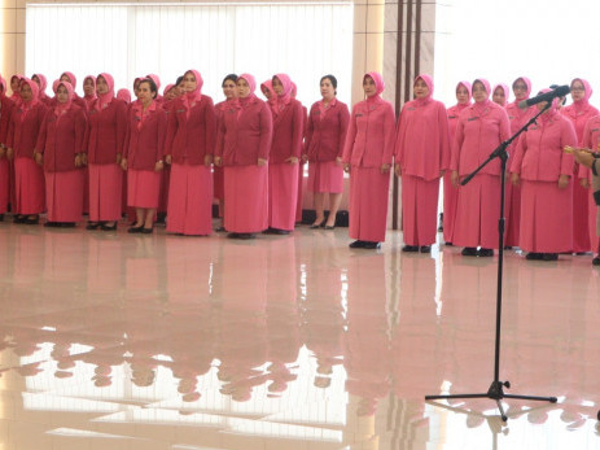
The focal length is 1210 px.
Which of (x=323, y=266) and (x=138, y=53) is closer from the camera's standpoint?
(x=323, y=266)

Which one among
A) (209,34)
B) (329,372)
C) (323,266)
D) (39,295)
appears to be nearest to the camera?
(329,372)

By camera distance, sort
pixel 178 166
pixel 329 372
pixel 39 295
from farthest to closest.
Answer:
pixel 178 166 > pixel 39 295 > pixel 329 372

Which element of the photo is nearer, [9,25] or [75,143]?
[75,143]

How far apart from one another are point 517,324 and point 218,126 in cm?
582

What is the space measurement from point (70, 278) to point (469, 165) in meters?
4.04

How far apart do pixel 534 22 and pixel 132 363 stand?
8.79m

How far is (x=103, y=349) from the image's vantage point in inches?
257

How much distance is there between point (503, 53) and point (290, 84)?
251 centimetres

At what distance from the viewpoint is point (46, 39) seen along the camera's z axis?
16.3m

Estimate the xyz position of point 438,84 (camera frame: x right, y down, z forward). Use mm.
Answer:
(1598, -1614, 13895)

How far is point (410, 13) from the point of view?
45.1 ft

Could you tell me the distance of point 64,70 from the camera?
16244 mm

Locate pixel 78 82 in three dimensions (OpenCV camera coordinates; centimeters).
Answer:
(-304, -195, 1642)

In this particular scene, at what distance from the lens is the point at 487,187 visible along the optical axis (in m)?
11.3

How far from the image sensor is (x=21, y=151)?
1381 cm

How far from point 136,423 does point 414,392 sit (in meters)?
1.40

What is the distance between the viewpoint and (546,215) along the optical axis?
36.5 ft

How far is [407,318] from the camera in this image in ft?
25.3

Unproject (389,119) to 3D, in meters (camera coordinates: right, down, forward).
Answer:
(0.87, -1.02, 11.76)

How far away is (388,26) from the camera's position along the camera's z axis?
545 inches

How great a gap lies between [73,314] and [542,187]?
5.19 meters

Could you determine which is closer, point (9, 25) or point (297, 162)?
point (297, 162)
